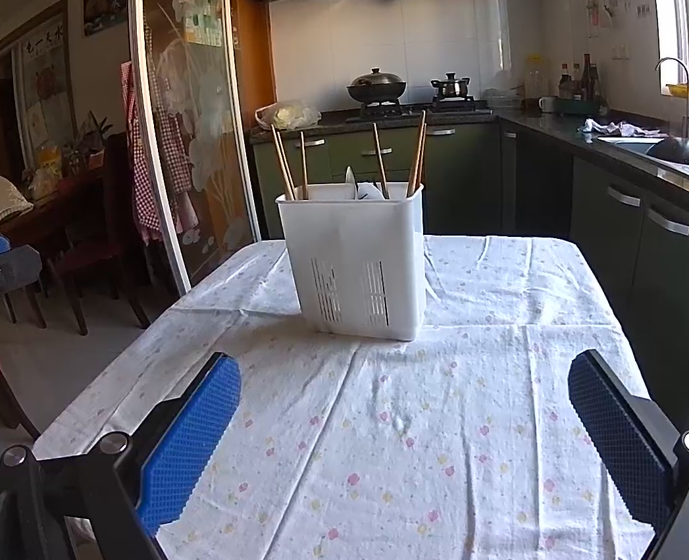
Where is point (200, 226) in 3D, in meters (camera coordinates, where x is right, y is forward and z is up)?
(-0.576, 1.534, 0.201)

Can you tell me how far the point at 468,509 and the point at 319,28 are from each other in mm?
2553

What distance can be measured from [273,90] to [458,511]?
2558mm

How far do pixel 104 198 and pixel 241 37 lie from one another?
1085 mm

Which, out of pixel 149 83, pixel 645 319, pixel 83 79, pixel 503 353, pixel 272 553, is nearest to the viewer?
pixel 272 553

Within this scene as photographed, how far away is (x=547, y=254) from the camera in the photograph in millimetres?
554

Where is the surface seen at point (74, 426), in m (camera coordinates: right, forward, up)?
(-0.297, 0.347, -0.162)

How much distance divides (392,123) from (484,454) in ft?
5.982

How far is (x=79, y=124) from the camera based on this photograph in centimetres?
257.1

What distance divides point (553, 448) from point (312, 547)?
0.631 ft

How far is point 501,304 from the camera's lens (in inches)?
18.12

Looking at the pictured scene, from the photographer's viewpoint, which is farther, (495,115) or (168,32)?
(495,115)

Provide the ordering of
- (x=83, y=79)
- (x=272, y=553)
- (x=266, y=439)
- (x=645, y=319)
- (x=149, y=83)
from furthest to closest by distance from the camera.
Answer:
(x=83, y=79) → (x=149, y=83) → (x=645, y=319) → (x=266, y=439) → (x=272, y=553)

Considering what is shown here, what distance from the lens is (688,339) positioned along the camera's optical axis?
1.755ft

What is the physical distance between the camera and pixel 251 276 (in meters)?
0.634

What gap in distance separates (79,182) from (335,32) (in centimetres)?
174.7

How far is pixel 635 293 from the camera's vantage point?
0.741 metres

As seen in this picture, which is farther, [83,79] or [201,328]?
[83,79]

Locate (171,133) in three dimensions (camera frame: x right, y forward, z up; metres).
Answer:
(-0.638, 1.301, 0.507)

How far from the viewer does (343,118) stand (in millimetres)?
2088

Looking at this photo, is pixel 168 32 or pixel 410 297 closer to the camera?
pixel 410 297

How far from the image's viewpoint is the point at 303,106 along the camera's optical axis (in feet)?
6.529

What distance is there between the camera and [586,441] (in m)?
0.259
